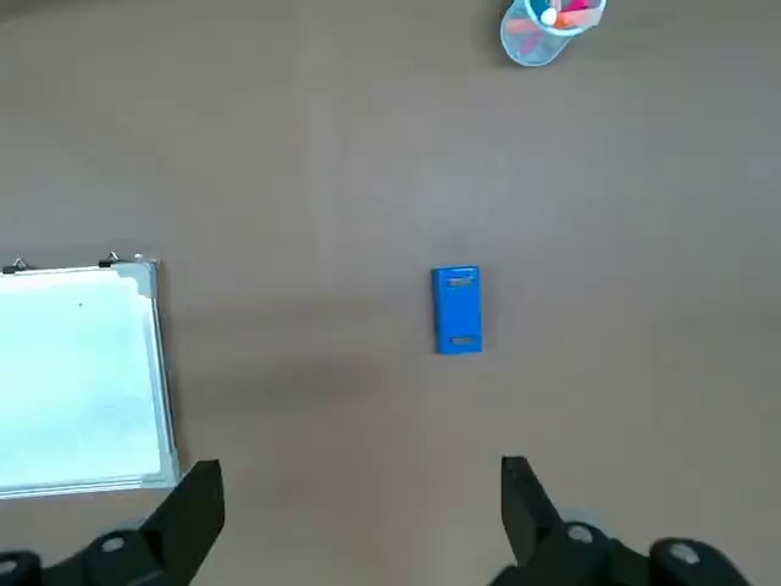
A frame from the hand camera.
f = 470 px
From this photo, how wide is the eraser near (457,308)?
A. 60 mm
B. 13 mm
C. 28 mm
A

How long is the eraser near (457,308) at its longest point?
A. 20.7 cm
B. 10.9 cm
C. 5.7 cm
B

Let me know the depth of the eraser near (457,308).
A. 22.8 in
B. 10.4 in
A

